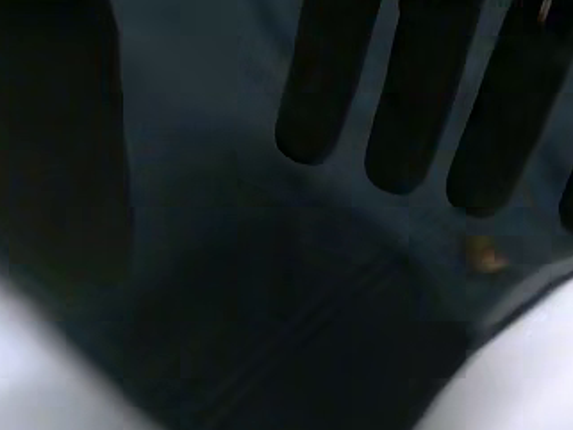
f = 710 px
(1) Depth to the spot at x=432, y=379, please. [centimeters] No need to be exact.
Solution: 22 cm
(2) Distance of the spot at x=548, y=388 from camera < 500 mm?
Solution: yep
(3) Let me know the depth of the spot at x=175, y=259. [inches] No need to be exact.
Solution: 8 in
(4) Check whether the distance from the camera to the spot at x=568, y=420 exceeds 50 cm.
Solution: nope
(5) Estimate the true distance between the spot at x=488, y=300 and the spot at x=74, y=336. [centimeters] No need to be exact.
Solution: 15 cm
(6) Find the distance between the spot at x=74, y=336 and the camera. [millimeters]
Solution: 182 mm
